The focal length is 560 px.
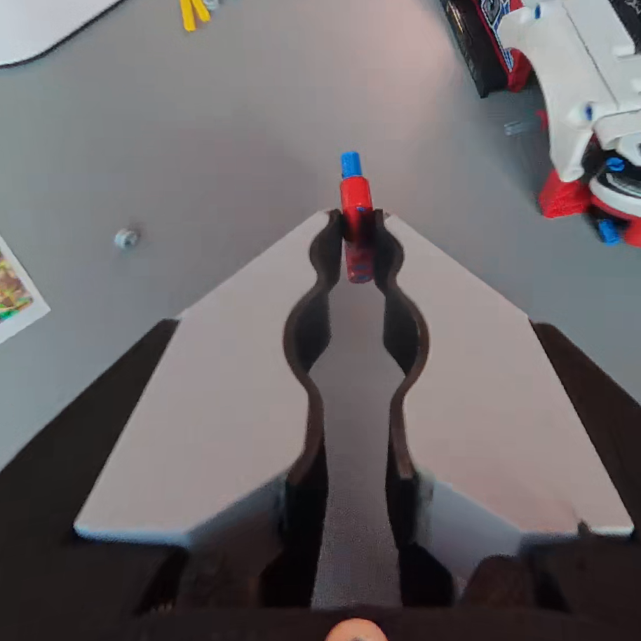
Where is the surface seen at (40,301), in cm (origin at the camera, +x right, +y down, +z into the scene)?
(-9.7, -0.9, 20.7)

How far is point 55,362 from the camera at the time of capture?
0.649ft

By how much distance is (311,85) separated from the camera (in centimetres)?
23.8

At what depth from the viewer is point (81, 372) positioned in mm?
196

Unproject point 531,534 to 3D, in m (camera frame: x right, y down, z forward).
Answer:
(0.025, 0.024, 0.065)

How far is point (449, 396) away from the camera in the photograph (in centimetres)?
8.2

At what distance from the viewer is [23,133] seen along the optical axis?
0.781 feet

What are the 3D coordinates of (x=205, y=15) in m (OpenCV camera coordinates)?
(-0.052, -0.144, 0.256)

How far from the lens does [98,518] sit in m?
0.07

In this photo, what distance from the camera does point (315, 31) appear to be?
251mm

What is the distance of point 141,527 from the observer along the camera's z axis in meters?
0.07

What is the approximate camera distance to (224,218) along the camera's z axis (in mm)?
215
